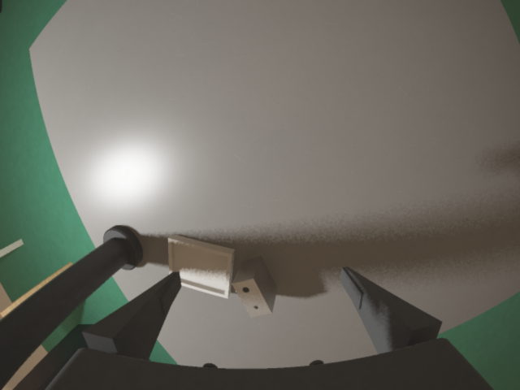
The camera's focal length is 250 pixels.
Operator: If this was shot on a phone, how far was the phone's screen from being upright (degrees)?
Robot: 70
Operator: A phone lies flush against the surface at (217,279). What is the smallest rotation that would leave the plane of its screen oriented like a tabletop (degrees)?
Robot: 0
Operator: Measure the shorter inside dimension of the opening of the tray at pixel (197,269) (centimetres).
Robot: 7.9
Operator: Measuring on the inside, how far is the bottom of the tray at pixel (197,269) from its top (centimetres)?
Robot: 1.1
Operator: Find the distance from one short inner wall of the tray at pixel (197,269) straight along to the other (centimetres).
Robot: 9.9
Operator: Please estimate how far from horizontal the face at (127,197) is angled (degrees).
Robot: 0
